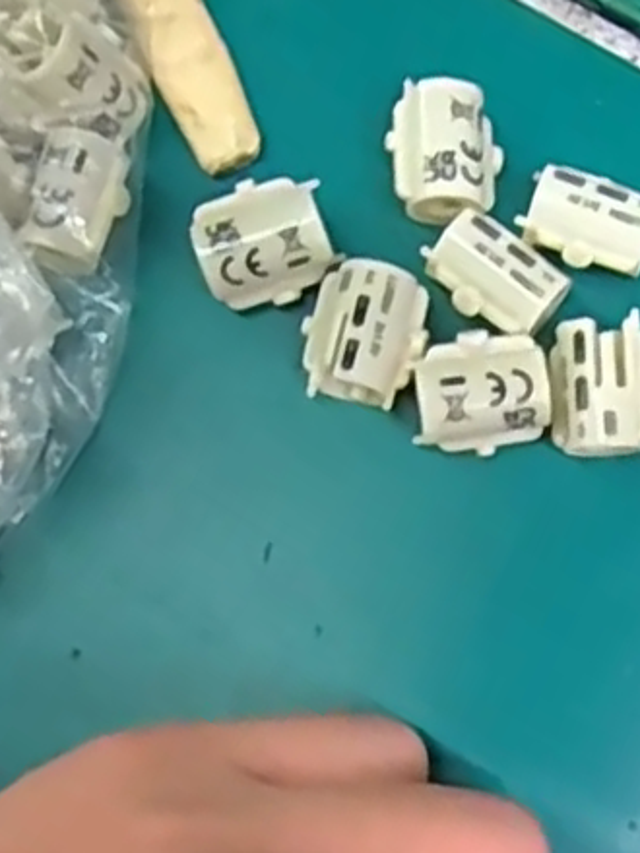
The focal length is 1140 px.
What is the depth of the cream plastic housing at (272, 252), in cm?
19.4
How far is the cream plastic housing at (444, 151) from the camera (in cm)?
19.9
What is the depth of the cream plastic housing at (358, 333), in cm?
19.2
